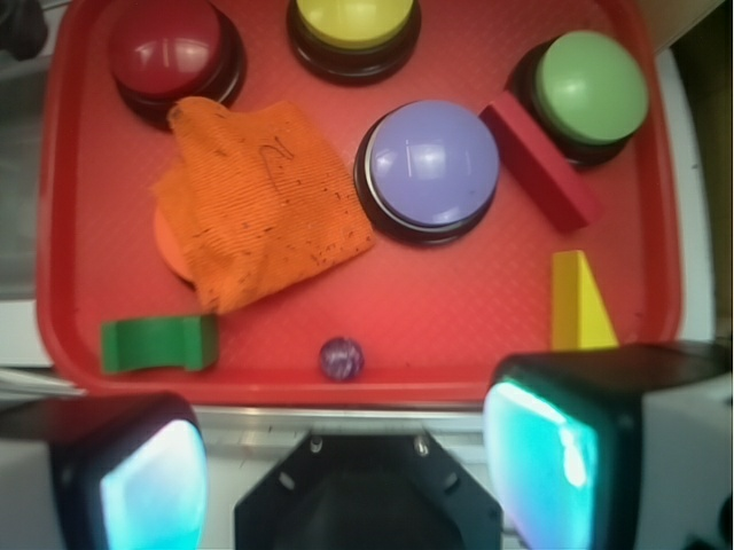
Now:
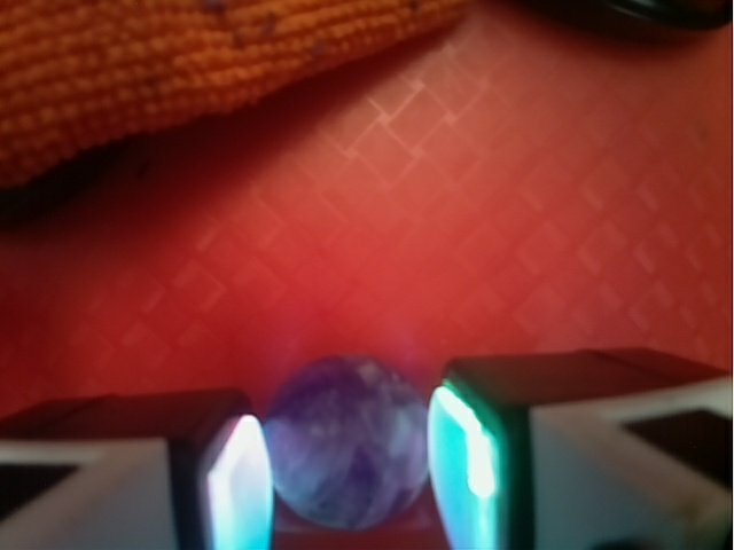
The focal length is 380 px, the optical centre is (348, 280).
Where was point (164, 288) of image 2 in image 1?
[290, 318]
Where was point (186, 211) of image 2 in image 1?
[297, 296]
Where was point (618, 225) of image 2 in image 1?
[426, 300]
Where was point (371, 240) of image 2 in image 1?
[351, 304]
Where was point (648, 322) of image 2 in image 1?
[439, 330]
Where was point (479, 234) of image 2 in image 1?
[383, 303]
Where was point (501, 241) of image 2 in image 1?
[389, 305]
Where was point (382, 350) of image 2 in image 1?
[354, 337]
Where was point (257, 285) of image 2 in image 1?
[317, 317]
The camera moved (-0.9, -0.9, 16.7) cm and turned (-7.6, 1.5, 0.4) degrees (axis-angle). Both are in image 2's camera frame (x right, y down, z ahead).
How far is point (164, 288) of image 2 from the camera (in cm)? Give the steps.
In image 1: (290, 318)
Lens distortion: small
Corrected for the turn = (290, 318) rotated by (7.6, -1.5, -0.4) degrees = (280, 268)
Shift in x = 280 - 164 = 116 px
Pixels from centre = 280 - 348 = -68 px
Depth = (focal length × move right - pixels from centre × move ahead) / shift = (380 × (-0.9) - (-68) × 16.7) / 116 = (-342 - (-1135.6)) / 116 = 793.6 / 116 = 6.8 cm
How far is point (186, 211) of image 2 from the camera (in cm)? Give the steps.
In image 1: (297, 296)
Lens distortion: small
Corrected for the turn = (297, 296) rotated by (7.6, -1.5, -0.4) degrees = (287, 246)
Shift in x = 287 - 186 = 101 px
Pixels from centre = 287 - 348 = -61 px
Depth = (focal length × move right - pixels from centre × move ahead) / shift = (380 × (-0.9) - (-61) × 16.7) / 101 = (-342 - (-1018.7)) / 101 = 676.7 / 101 = 6.7 cm
